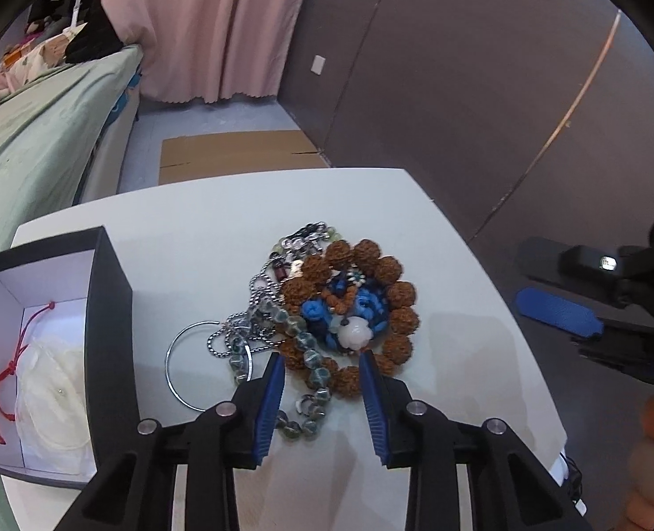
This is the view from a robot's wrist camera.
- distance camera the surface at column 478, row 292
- The depth of the surface at column 478, row 292 is 22.6 centimeters.
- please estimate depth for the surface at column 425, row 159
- From the viewpoint of this photo, the surface at column 425, row 159 is 68.5 centimeters away.
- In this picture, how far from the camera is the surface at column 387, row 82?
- The range from the camera to the surface at column 387, row 82 is 71.9 centimeters.
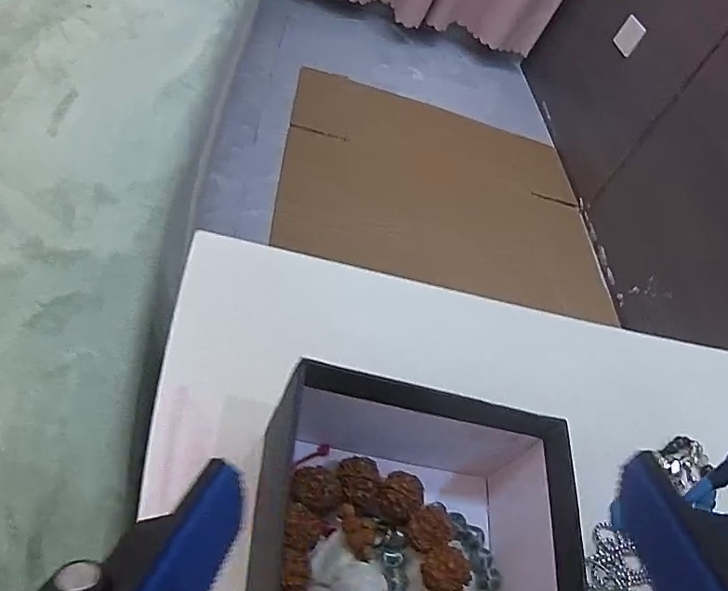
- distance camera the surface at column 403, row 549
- The depth of the surface at column 403, row 549 is 19.8 centimeters.
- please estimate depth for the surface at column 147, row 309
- From the viewpoint of this photo, the surface at column 147, row 309 is 25.7 centimeters away.
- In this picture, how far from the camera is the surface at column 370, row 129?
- The range from the camera to the surface at column 370, row 129 is 118.4 centimeters.
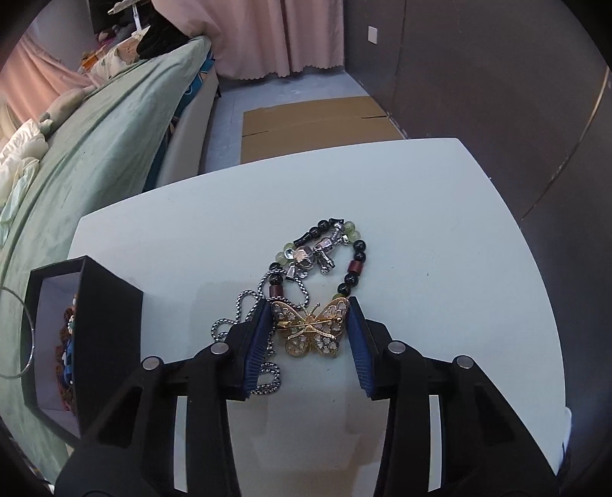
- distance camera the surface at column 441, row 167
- The depth of the surface at column 441, row 167 is 17.2 centimeters.
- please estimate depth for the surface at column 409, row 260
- From the viewpoint of this photo, the surface at column 409, row 260 is 13.8 centimeters away.
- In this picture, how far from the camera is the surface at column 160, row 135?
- The range from the camera to the surface at column 160, row 135 is 44.5 centimeters.
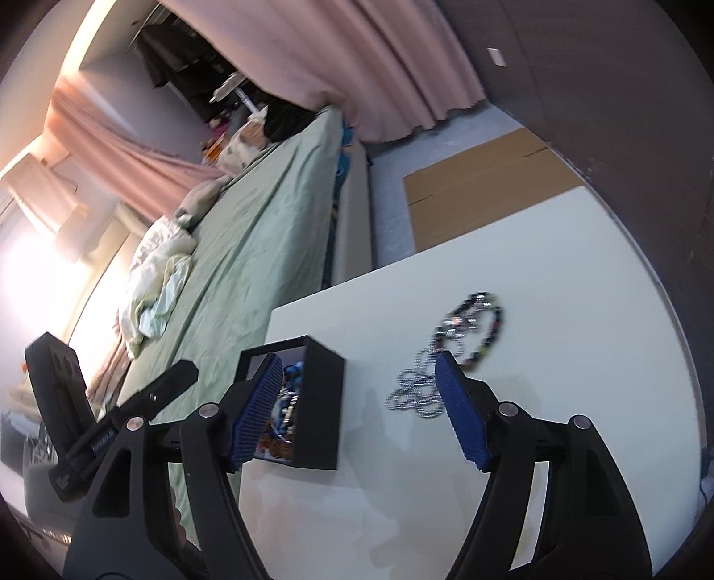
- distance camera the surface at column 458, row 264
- The depth of the surface at column 458, row 264 is 25.9 centimeters.
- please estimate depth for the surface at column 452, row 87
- From the viewpoint of this photo, the surface at column 452, row 87 is 113.8 centimeters away.
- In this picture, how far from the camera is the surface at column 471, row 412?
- The range from the camera to the surface at column 471, row 412 is 7.5 centimeters.
